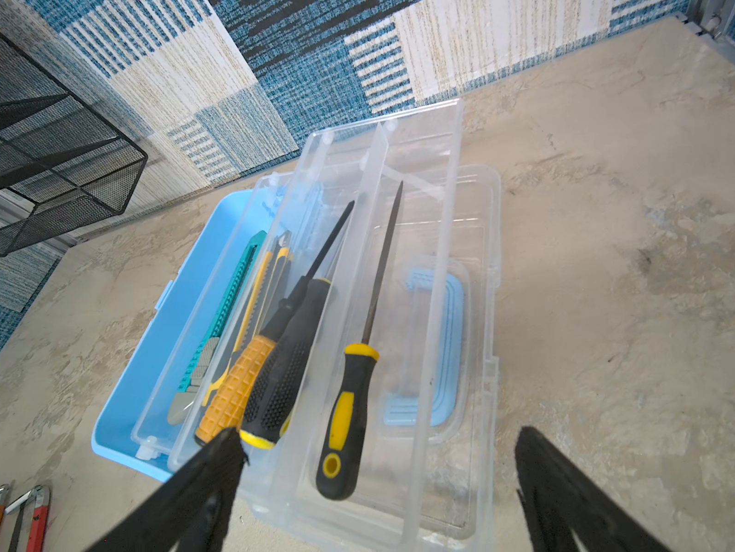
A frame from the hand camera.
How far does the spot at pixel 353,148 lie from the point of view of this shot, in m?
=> It's roughly 0.249 meters from the lens.
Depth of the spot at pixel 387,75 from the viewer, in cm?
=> 44.6 centimeters.
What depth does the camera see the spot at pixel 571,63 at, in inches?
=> It's roughly 14.5 inches from the lens.
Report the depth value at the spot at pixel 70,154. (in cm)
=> Maybe 45.6 centimeters.
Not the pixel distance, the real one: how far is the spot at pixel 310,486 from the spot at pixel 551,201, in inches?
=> Around 11.5 inches.
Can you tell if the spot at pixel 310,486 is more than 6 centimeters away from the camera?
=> Yes.
